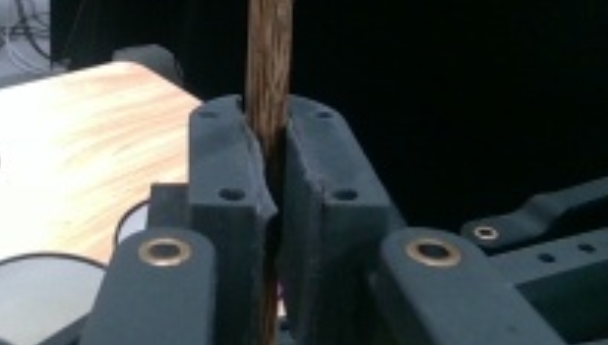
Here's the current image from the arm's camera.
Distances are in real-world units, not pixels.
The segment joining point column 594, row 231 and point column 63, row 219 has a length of 36.1 cm.
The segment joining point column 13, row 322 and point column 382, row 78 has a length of 112.3 cm.
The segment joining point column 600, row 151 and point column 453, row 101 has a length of 25.4 cm.
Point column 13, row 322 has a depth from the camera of 26.8 cm.
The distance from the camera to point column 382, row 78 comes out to 132.4 cm.
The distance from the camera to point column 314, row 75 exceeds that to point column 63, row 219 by 98.8 cm.
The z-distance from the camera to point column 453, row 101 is 124.6 cm.
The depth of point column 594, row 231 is 16.7 cm.
